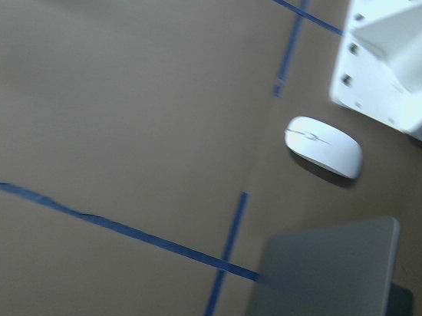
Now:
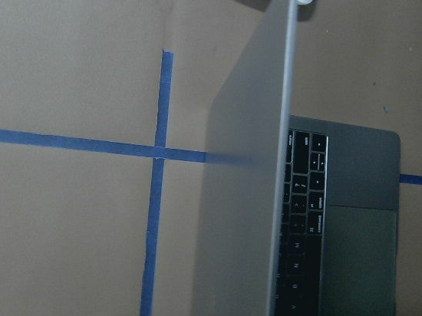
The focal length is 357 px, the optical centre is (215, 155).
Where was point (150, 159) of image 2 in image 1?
[216, 269]
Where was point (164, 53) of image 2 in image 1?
[242, 193]
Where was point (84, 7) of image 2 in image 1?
[196, 152]
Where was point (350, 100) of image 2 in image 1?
hidden
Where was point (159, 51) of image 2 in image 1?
[239, 191]
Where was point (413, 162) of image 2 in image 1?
out of view
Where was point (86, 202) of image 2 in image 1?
[164, 291]
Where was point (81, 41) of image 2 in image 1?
[189, 175]
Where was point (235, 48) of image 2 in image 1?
[292, 199]
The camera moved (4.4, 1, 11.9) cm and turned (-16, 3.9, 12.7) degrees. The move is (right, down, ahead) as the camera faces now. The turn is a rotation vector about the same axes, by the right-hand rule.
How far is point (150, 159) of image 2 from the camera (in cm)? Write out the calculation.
Same point in image 1: (216, 269)
Lens distortion: small
Corrected for the turn = (216, 269) rotated by (16, -3.9, -12.7) degrees = (205, 166)
Parallax in x = 205 − 150 = 55 px
Pixels from centre = 205 − 215 = -10 px
Depth = (focal length × move right − pixels from centre × move ahead) ÷ parallax = (357 × 4.4 − (-10) × 11.9) ÷ 55 = (1570.8 − (-119)) ÷ 55 = 1689.8 ÷ 55 = 30.7 cm
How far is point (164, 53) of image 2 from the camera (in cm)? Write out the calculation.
Same point in image 1: (242, 193)
Lens distortion: small
Corrected for the turn = (242, 193) rotated by (16, -3.9, -12.7) degrees = (214, 89)
Parallax in x = 214 − 164 = 50 px
Pixels from centre = 214 − 215 = -1 px
Depth = (focal length × move right − pixels from centre × move ahead) ÷ parallax = (357 × 4.4 − (-1) × 11.9) ÷ 50 = (1570.8 − (-11.9)) ÷ 50 = 1582.7 ÷ 50 = 31.7 cm
